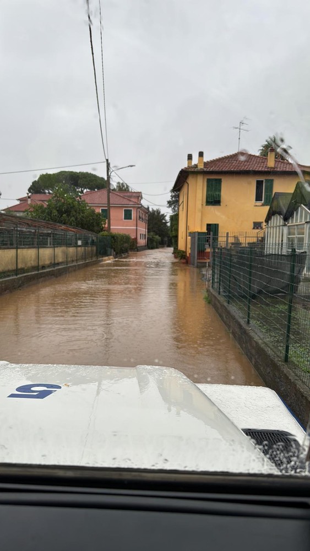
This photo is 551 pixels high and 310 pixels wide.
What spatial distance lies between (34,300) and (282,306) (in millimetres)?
7251

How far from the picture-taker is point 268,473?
1.18m

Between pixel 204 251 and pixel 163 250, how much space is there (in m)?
38.2

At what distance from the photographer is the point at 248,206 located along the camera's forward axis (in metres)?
26.2

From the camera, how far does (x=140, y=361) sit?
5.36 meters

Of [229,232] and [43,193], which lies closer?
[229,232]

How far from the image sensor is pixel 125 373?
7.02 ft

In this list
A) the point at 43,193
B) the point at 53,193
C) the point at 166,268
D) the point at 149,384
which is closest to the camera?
the point at 149,384

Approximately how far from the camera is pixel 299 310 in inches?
188

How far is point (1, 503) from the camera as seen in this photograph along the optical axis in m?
1.09

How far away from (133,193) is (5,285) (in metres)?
48.3

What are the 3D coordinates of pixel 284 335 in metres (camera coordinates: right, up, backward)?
(1.51, -0.70, -4.79)

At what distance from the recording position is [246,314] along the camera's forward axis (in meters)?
6.66

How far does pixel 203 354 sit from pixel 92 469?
4.78m

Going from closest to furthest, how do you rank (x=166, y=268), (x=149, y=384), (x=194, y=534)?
(x=194, y=534), (x=149, y=384), (x=166, y=268)

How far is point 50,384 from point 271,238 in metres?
17.0

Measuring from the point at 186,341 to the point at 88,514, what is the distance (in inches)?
216

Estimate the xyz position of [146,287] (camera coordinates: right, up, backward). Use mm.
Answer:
(-272, -408, -13547)

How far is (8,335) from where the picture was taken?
22.2 ft

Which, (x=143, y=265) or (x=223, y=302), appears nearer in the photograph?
(x=223, y=302)

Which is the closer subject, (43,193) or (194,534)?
(194,534)

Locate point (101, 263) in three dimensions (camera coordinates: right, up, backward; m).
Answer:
(-3.57, 0.83, -27.47)

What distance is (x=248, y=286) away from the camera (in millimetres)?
6457
